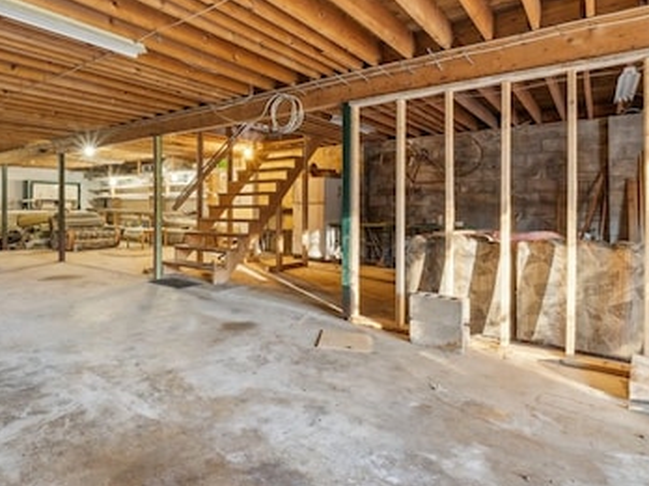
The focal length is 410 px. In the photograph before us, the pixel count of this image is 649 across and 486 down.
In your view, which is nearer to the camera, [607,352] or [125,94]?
[607,352]

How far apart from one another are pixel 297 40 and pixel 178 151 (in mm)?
7304

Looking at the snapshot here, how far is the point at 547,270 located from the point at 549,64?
67.2 inches

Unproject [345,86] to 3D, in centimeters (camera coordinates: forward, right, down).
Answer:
(448, 18, -175)

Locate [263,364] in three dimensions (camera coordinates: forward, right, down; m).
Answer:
(3.17, -0.50, 0.89)

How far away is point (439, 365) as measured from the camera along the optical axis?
342cm

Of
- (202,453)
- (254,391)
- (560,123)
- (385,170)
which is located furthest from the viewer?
(385,170)

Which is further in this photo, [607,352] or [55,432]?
[607,352]

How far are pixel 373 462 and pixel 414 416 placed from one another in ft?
1.83

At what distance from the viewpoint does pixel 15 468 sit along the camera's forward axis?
1.77 m

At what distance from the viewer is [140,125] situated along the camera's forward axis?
6.41 meters

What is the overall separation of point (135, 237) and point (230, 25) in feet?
32.2

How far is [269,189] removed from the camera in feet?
23.4

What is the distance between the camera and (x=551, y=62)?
3.51 m

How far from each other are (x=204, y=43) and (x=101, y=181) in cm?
1143

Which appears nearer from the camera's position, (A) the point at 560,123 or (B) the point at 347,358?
(B) the point at 347,358

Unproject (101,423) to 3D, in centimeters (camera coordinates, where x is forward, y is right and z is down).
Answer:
(218, -124, 97)

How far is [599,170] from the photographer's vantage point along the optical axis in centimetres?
689

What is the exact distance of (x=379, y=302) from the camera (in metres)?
5.43

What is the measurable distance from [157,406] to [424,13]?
3.21 m

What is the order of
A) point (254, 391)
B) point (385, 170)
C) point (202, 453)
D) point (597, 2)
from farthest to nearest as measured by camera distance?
point (385, 170), point (597, 2), point (254, 391), point (202, 453)

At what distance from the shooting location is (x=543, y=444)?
241cm

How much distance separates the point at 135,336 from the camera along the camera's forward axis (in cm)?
361
